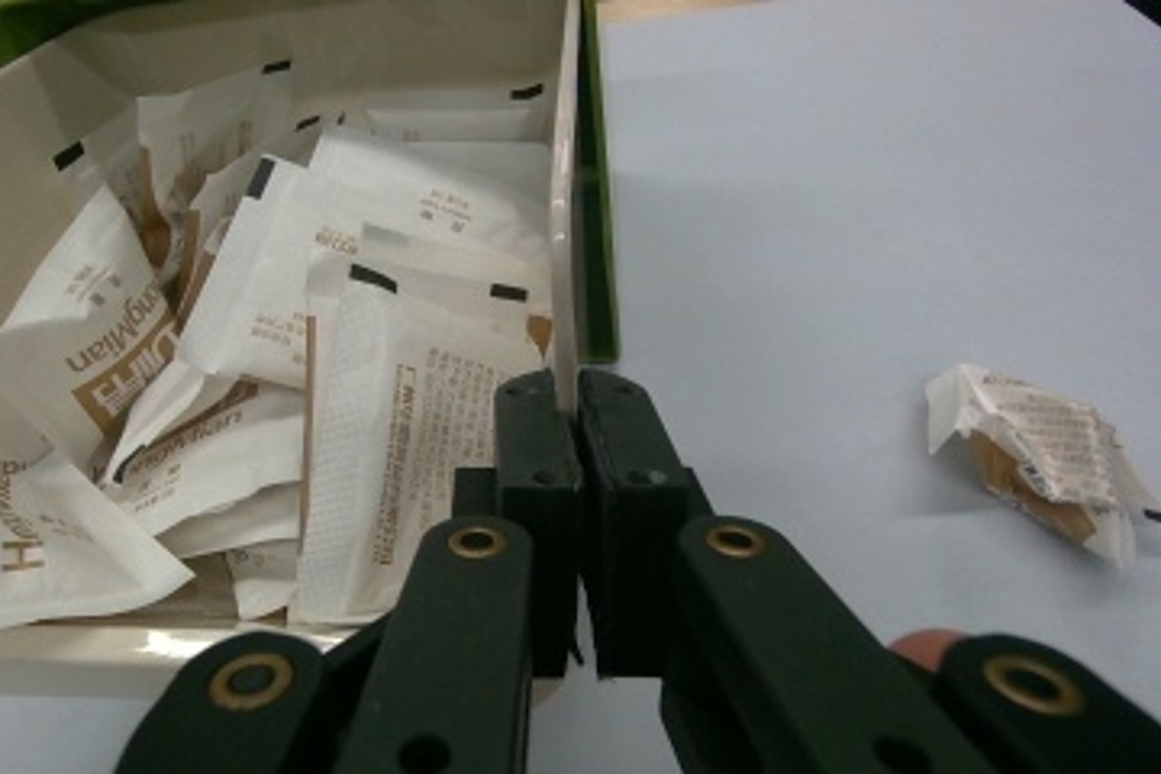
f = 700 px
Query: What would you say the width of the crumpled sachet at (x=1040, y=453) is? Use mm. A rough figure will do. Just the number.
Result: 27
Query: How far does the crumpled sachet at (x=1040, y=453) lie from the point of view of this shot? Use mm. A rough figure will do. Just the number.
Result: 165
